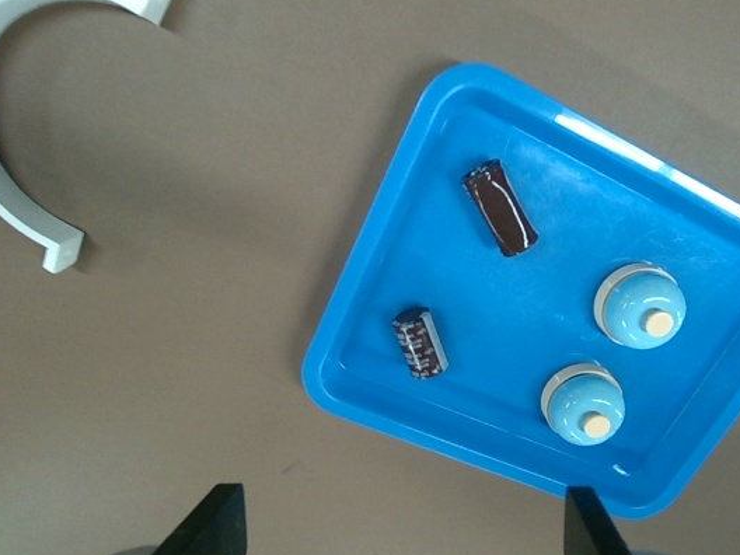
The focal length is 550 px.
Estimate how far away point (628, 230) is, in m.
0.399
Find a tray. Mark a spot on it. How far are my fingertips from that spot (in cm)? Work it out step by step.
Where the fingertips would meet: pixel (404, 515), depth ≈ 16.4 cm
Tray: pixel (353, 268), depth ≈ 36.2 cm
Forward = object depth − fingertip depth = 36.2 − 16.4 = 19.8 cm
Right of the fingertips ≈ -4.6 cm
Down from the fingertips ≈ -9.0 cm
Total distance = √(forward² + right² + down²) = √(19.8² + (-4.6)² + (-9.0)²) = 22.2 cm
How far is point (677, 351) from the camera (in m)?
0.440
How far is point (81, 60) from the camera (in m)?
0.333
